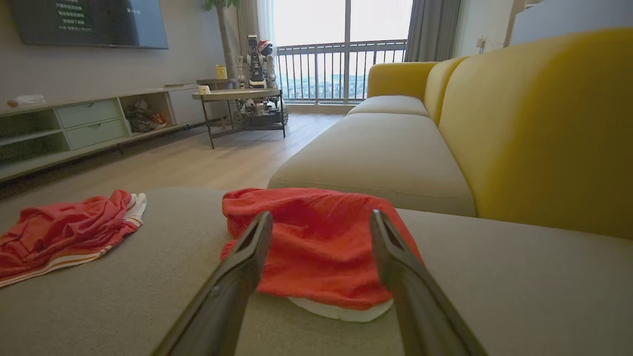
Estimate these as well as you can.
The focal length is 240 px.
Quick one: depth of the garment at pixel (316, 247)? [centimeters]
About 25.5 centimeters
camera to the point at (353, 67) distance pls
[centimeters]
About 322.3 centimeters
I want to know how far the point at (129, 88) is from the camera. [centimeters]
About 209.9 centimeters
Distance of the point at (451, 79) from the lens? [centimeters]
About 119.2 centimeters
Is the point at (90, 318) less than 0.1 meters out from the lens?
No
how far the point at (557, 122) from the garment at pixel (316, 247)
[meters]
About 0.461 meters
